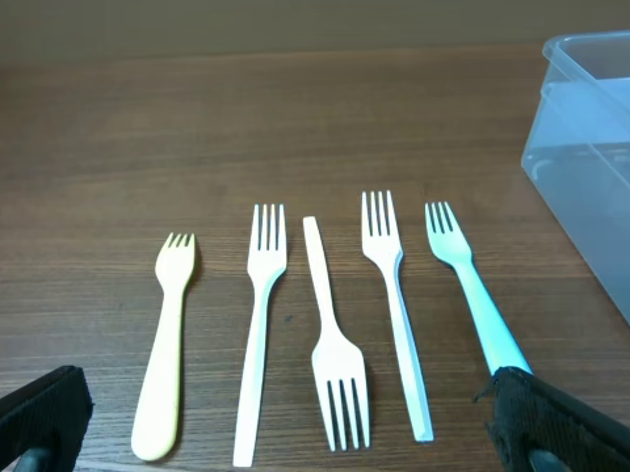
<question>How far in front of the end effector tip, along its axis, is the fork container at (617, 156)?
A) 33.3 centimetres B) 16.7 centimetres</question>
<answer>B</answer>
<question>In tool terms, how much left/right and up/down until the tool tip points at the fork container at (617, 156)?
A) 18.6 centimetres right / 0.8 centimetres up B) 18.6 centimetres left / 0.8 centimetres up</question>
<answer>A</answer>
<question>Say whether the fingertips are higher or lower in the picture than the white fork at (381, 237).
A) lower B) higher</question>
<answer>A</answer>
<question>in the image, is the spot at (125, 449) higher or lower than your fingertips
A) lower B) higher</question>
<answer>A</answer>
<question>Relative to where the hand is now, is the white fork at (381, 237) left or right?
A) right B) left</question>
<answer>A</answer>
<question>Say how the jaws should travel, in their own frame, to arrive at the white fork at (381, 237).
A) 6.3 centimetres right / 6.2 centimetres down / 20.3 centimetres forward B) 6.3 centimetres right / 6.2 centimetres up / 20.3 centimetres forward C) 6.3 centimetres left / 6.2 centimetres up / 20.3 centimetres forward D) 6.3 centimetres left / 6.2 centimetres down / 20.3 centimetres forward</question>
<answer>A</answer>
